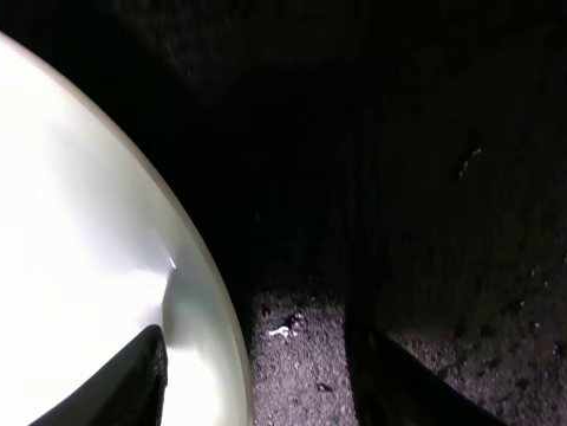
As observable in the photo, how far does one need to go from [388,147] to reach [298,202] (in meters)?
0.02

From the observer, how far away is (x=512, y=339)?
9.1 centimetres

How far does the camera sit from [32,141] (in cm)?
8.0

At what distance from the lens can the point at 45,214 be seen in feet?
0.28

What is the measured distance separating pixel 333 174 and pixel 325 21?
2.9 centimetres

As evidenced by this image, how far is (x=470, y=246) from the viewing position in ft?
0.28

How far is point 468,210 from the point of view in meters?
0.08

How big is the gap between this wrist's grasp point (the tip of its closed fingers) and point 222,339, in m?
0.009

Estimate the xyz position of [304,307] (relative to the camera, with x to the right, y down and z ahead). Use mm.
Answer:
(5, 22, 90)

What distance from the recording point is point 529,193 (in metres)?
0.08

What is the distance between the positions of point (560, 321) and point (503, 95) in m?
0.05

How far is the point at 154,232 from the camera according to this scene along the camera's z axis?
0.274 ft

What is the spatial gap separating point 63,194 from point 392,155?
2.89 inches

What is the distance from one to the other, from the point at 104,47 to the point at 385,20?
55 mm

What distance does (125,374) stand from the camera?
0.07 m

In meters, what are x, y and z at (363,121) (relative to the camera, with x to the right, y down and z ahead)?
(0.016, -0.018, 0.078)

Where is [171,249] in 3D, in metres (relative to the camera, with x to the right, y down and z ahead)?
(-0.025, 0.008, 0.084)

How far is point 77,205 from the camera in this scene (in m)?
0.08

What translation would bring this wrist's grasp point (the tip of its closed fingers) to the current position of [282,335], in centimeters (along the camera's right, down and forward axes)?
(0.9, -0.5, -0.2)

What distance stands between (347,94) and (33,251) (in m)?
0.08

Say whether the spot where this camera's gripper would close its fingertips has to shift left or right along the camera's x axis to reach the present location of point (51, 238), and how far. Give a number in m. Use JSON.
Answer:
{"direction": "left", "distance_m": 0.048}
